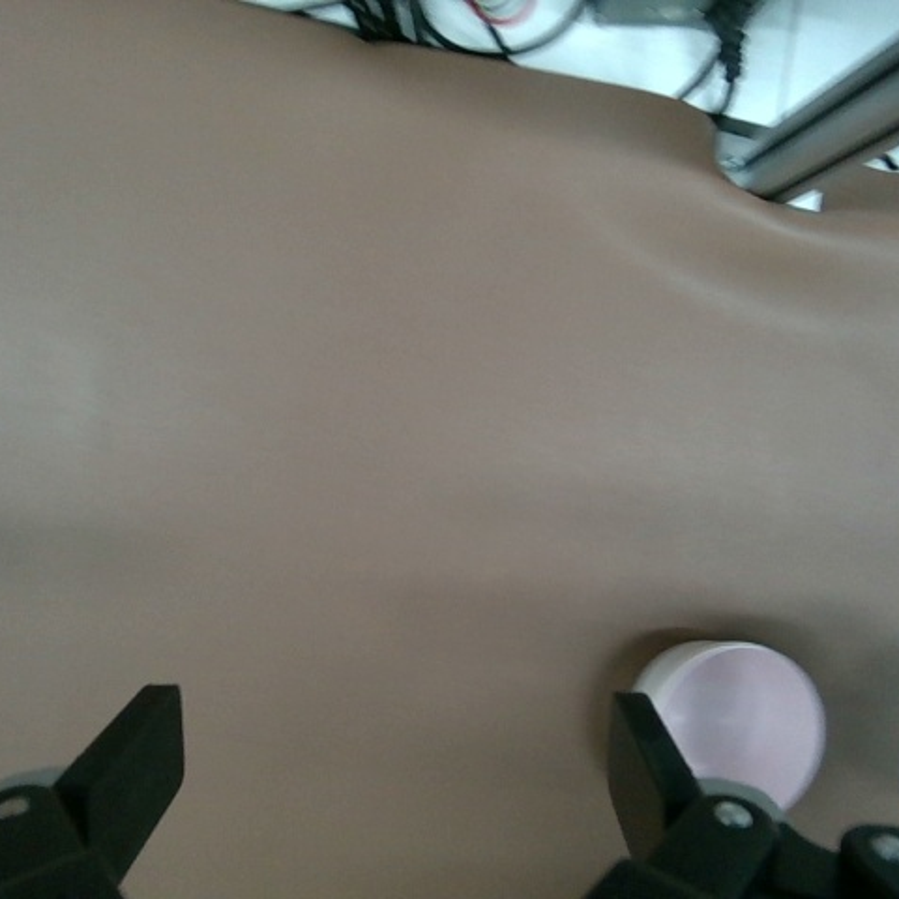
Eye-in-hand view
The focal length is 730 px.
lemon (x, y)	not found
